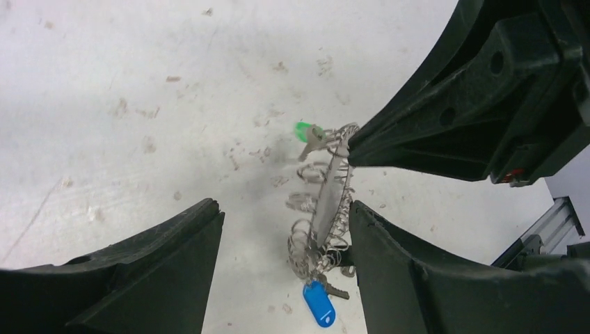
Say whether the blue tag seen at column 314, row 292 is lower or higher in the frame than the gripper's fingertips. lower
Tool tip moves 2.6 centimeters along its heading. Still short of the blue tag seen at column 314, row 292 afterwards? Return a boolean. false
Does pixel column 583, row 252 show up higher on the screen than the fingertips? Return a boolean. false
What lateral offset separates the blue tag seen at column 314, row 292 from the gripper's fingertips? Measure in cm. 2.6 centimeters to the right
